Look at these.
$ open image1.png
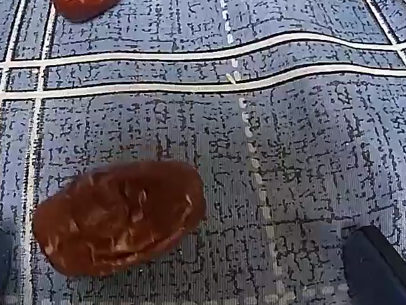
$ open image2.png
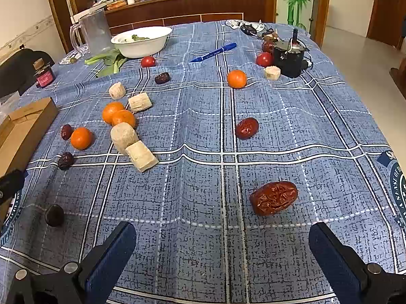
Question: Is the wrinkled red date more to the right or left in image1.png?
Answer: Left

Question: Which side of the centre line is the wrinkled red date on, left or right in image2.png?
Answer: Right

